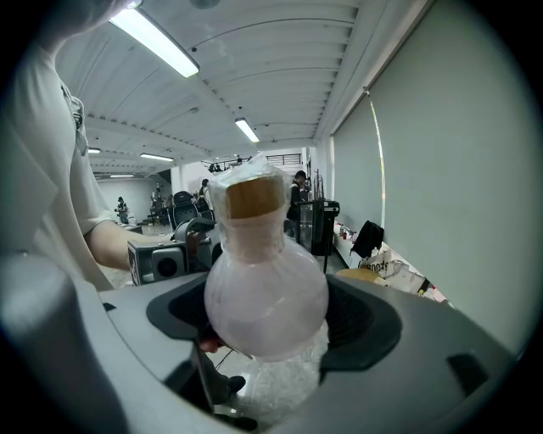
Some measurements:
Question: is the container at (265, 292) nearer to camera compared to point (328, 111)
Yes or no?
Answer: Yes.

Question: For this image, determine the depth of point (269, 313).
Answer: 6.4 cm.

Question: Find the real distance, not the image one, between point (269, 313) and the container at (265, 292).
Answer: 1.3 cm.

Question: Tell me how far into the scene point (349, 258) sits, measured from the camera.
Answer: 183.2 cm.

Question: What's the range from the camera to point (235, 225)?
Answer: 6.9 cm.

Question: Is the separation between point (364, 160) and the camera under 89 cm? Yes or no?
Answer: No.

